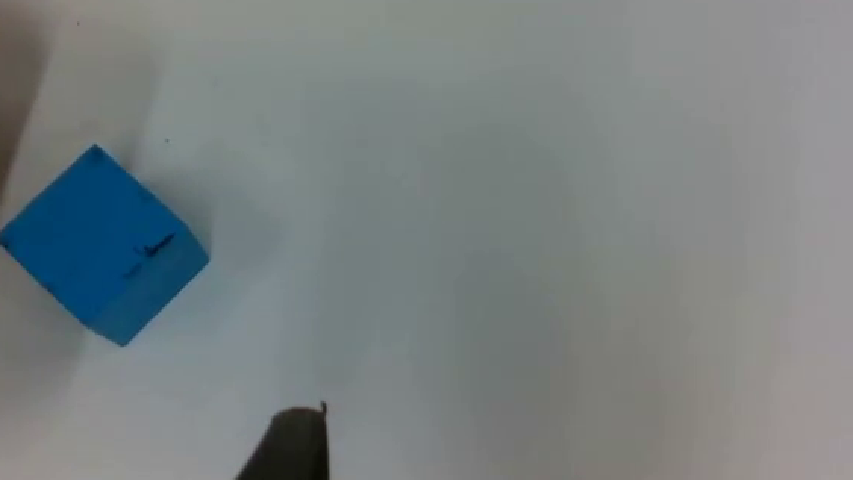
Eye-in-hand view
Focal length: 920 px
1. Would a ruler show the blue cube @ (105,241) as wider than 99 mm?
No.
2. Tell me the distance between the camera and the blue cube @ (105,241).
About 327 mm.
